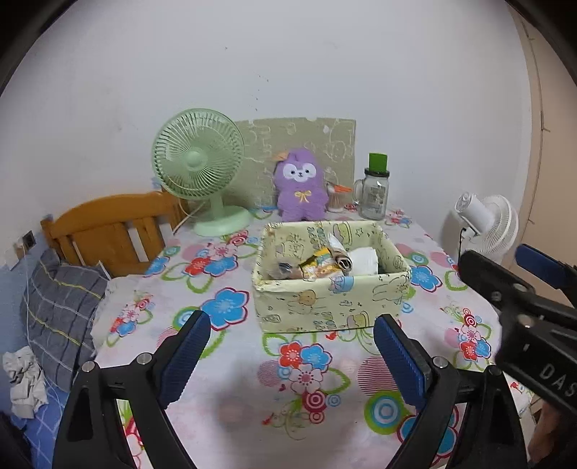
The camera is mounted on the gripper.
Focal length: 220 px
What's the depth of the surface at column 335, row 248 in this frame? 30.1 centimeters
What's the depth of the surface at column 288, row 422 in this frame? 19.0 centimeters
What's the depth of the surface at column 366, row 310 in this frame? 26.7 centimeters
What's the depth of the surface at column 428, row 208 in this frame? 74.6 centimeters
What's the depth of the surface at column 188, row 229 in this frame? 60.4 centimeters
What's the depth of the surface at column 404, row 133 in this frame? 59.9 centimeters
